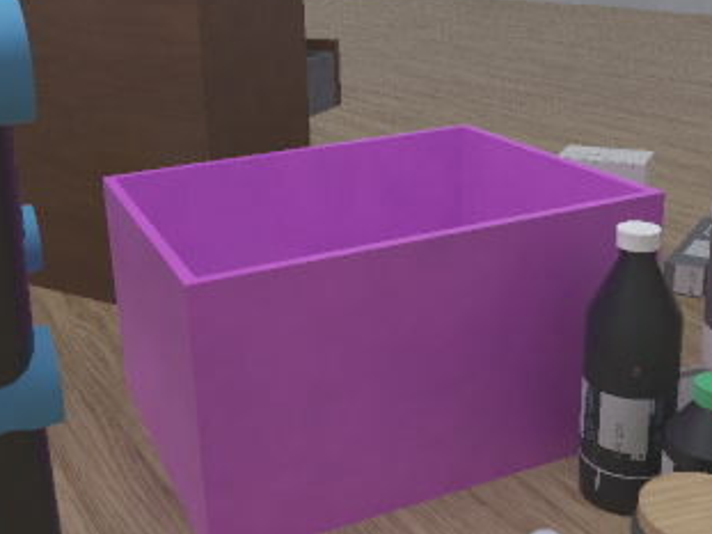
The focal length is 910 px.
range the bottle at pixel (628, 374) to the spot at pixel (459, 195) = 15.0 inches
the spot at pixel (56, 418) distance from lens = 20.6 inches
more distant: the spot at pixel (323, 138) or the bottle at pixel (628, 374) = the spot at pixel (323, 138)
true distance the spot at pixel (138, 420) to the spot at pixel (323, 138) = 44.1 inches
